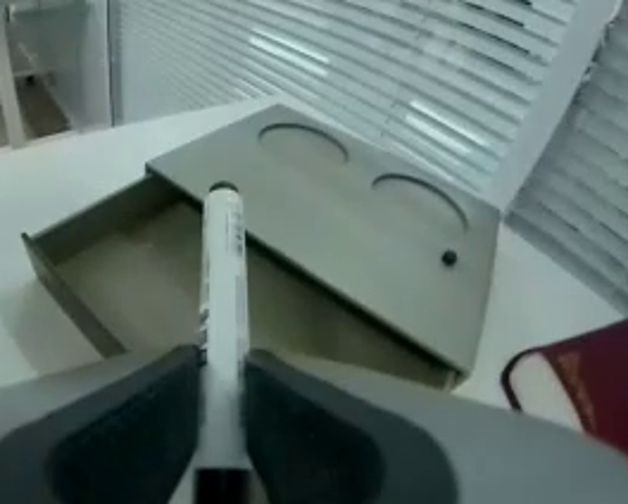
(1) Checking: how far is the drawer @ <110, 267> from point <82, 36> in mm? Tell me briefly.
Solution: Taking depth into account, the drawer @ <110, 267> and point <82, 36> are 1107 mm apart.
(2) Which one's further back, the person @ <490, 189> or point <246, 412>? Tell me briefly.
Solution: I don't see the person anywhere in the frame.
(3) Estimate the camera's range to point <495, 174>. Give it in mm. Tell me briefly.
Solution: The distance between the lens and point <495, 174> is 375 mm.
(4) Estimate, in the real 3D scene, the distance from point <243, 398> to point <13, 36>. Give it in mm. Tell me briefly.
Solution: The estimated distance from point <13, 36> to point <243, 398> is 2454 mm.
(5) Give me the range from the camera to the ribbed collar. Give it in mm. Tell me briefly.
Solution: I can't find the ribbed collar in this picture.
